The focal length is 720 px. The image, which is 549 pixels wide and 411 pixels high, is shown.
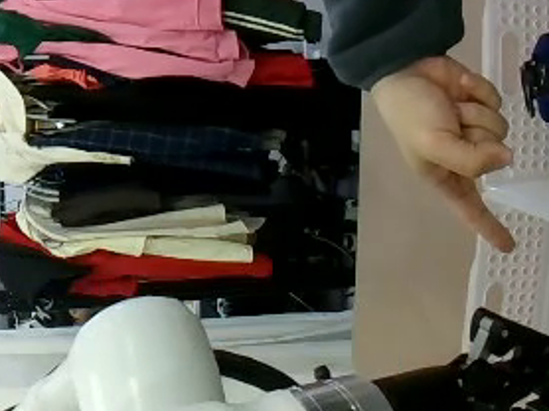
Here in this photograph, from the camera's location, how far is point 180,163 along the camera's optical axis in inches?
74.74

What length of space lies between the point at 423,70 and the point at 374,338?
0.60 meters

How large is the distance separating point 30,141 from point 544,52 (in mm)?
1555

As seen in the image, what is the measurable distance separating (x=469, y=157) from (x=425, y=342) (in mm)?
453

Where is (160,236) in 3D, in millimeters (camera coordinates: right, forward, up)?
(-316, 1986, -85)

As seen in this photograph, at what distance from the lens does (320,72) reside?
2048mm

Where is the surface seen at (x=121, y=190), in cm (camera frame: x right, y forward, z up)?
(-41.3, 191.2, 4.2)

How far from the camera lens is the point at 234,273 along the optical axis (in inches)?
81.84

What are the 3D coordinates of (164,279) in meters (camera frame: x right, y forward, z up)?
(-0.314, 2.048, -0.214)

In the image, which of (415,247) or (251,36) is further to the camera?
(251,36)

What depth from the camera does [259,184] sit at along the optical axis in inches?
80.54

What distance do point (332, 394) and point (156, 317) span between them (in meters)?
0.12

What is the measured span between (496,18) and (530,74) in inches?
3.68

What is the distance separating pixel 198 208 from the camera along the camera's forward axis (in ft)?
6.56

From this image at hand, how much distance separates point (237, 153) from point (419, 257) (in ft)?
3.73

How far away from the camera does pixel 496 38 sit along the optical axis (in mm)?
569

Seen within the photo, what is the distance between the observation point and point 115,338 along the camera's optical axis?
1.376 ft

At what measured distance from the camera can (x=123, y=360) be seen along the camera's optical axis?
0.41 metres

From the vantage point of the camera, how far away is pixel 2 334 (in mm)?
2229
